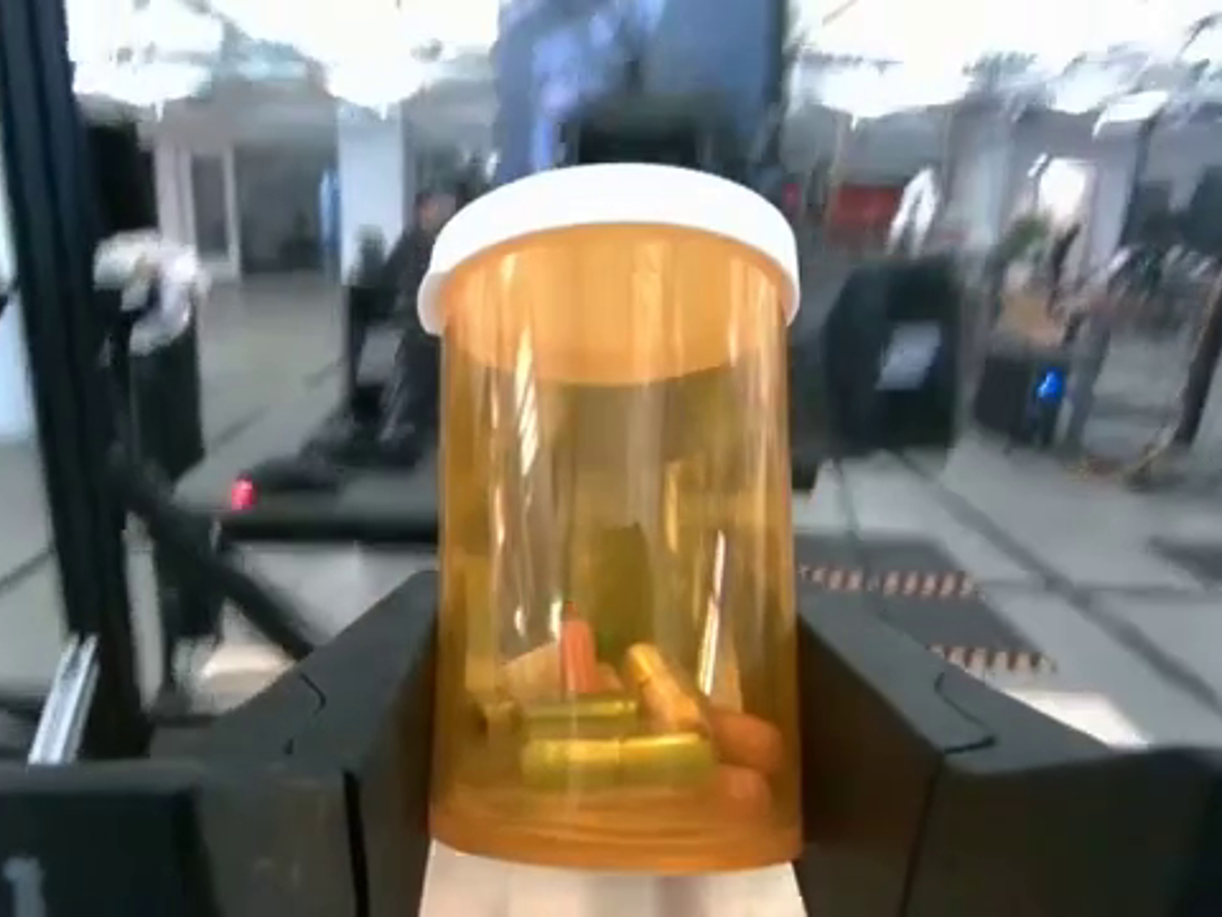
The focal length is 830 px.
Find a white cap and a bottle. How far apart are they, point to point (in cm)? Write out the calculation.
White cap: at (625, 192), depth: about 9.1 cm
Bottle: at (607, 296), depth: about 8.9 cm
Gap in the image plane: about 1.2 cm
Depth gap = 9.1 - 8.9 = 0.2 cm
Straight-line distance = sqrt(gap in the image plane^2 + depth gap^2) = sqrt(1.2^2 + 0.2^2) = 1.2 cm
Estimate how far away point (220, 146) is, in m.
4.158
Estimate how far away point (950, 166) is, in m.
4.078
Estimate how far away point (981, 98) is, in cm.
396.3
